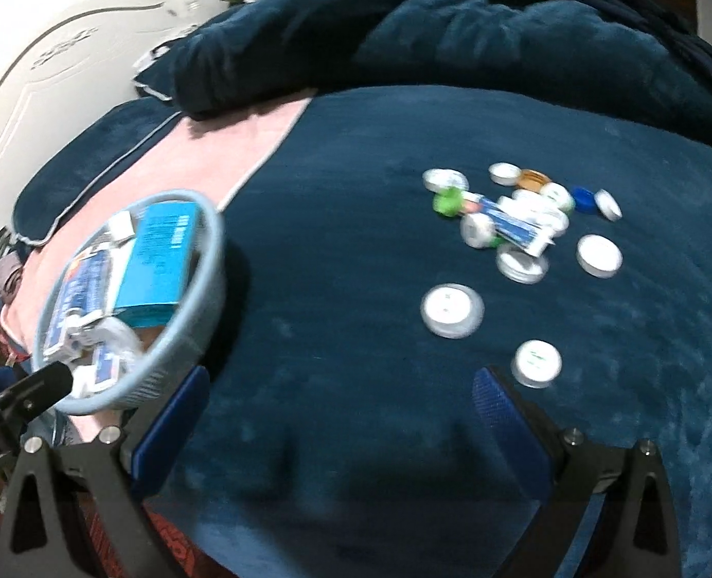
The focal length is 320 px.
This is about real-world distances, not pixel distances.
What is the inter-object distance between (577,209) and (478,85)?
35.8cm

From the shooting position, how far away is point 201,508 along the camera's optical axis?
0.558 feet

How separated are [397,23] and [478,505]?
0.695 meters

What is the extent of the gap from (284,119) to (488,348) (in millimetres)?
555

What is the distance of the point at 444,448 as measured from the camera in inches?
6.79

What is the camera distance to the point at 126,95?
78.6 cm

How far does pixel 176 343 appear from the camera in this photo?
0.185 metres

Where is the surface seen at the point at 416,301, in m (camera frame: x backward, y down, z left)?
(-0.244, 0.009, -0.048)

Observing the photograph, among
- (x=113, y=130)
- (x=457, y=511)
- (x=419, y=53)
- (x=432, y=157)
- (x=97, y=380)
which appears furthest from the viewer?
(x=113, y=130)

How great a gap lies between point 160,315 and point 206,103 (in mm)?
580

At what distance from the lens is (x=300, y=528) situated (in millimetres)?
156

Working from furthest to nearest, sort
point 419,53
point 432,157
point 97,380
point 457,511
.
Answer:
point 419,53
point 432,157
point 97,380
point 457,511

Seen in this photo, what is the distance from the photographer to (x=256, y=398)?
218mm

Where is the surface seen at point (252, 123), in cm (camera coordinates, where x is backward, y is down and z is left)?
(-56.3, -34.1, 20.9)

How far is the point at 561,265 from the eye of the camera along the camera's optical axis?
23.2cm

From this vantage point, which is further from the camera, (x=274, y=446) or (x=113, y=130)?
(x=113, y=130)

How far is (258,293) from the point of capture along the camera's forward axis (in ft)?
0.923

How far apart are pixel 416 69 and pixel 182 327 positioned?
1.941 feet

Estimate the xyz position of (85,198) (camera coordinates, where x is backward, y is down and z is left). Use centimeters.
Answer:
(-50.9, -20.7, 62.1)

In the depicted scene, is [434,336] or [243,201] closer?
[434,336]

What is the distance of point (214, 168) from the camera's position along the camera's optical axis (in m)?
0.477

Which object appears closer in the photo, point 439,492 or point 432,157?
point 439,492

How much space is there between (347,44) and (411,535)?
705 millimetres
